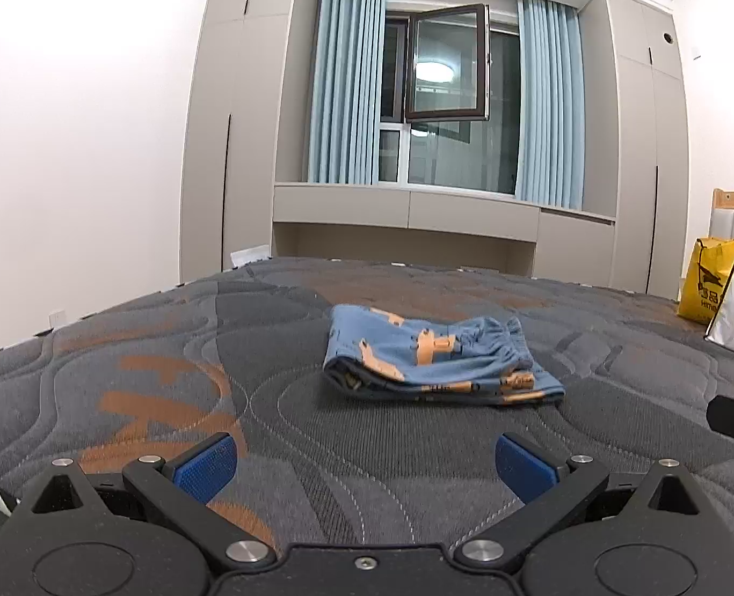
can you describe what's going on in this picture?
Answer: a folded blue garment with an orange animal-like print is lying on a dark grey quilted mattress, with a robot gripper in the foreground. behind it there's a window with light blue curtains, set between tall pale cabinets. a yellow bag is off to the right.
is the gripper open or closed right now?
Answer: it's open
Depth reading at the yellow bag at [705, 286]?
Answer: approximately 825 millimeters
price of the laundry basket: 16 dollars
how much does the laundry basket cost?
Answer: the laundry basket costs 16 dollars.
